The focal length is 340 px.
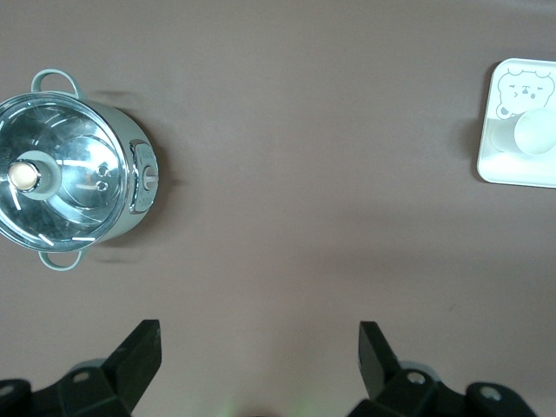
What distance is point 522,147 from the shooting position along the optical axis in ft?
1.77

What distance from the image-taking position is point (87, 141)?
0.58 m

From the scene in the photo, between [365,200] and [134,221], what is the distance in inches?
16.54

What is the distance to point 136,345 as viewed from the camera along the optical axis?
0.421 feet

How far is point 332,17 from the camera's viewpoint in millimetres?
597

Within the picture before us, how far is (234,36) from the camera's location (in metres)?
0.60

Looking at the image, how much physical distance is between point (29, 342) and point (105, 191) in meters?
0.39

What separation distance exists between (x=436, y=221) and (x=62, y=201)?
2.235 ft

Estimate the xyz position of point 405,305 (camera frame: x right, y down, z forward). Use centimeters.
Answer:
(24.8, 18.6, 66.9)

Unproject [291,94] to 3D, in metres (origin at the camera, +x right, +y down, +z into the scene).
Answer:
(0.020, -0.216, 0.616)

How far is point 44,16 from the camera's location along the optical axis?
1.973ft

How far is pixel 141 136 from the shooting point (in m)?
0.57

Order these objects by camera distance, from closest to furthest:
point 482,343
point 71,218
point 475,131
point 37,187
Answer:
point 37,187, point 71,218, point 475,131, point 482,343

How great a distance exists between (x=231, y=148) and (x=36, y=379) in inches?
24.96

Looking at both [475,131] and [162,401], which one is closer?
[475,131]

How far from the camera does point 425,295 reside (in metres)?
0.67

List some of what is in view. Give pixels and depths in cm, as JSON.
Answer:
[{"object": "tray", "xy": [499, 166], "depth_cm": 61.6}]

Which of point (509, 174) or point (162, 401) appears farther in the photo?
point (162, 401)
